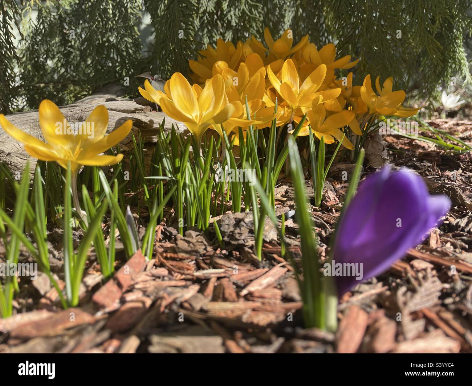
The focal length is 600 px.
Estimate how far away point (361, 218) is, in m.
0.23
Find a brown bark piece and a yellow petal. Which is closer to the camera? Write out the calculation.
Brown bark piece: at (52, 324), depth ≈ 23.9 cm
Yellow petal: at (108, 140), depth ≈ 27.7 cm
Compare the depths: 23.9 < 27.7
Closer to the camera: brown bark piece
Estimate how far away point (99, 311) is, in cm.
25.4
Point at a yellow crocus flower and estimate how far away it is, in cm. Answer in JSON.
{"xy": [192, 103], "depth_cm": 30.4}
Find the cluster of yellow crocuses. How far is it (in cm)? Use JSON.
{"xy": [271, 84], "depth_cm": 39.1}
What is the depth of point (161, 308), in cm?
25.6
